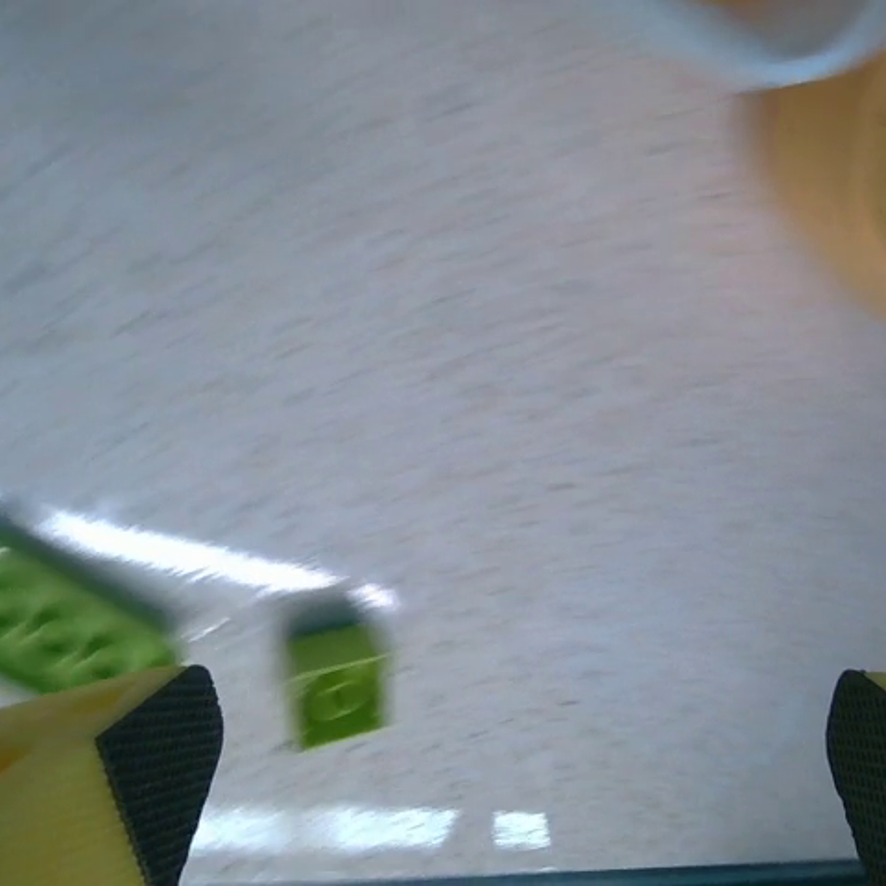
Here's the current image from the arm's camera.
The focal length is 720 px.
1. If a tool sits on the right side of the green brick located at (x=19, y=608) in the camera's view and pushes it sideways, will the green brick located at (x=19, y=608) move away from the gripper?
yes
2. Is it true that the part of the white container located at (x=768, y=45) is anywhere but the right half of the image?
no
3. Nudging the green brick located at (x=19, y=608) sideways with fingers on its left side in the camera's view: toward the gripper or away from the gripper?
toward the gripper
